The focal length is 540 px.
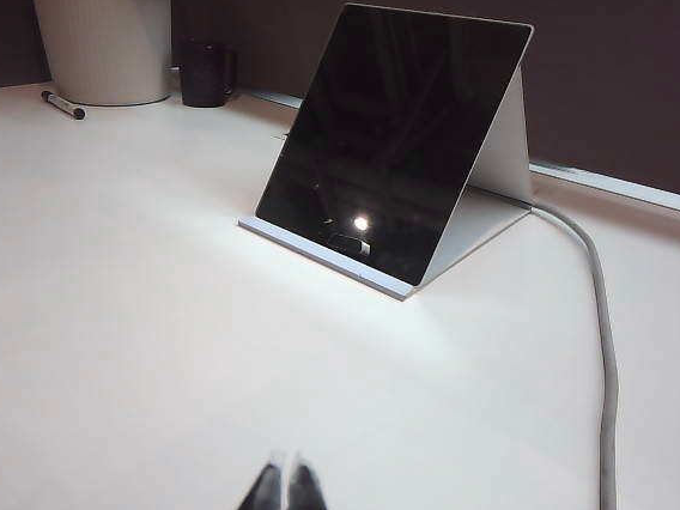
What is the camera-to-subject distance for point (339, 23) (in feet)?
1.79

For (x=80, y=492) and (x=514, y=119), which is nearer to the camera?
(x=80, y=492)

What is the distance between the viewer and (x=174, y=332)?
1.228 feet

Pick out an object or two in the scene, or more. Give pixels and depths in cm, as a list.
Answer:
- pen (64, 103): 87.0 cm
- white ribbed container (103, 38): 86.4 cm

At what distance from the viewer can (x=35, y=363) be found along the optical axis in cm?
33.6

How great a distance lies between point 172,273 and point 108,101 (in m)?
0.60

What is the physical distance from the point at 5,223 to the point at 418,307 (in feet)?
1.27

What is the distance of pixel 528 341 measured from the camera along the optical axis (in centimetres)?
38.9

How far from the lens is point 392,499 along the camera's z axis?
0.870ft

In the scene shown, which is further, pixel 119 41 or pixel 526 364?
pixel 119 41

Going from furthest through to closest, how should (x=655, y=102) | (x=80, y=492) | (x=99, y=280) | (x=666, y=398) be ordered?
(x=655, y=102) → (x=99, y=280) → (x=666, y=398) → (x=80, y=492)

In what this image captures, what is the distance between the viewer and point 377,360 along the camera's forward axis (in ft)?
1.18

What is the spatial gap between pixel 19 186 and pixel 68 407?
14.89 inches

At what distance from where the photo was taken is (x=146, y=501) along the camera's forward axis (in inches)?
10.00

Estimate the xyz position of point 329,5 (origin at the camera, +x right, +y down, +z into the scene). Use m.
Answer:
(-0.016, -0.385, 0.852)

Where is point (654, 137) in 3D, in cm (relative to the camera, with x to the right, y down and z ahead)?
(36.2, -13.6, 63.6)

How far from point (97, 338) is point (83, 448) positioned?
0.10 metres

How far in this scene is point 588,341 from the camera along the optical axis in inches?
15.42
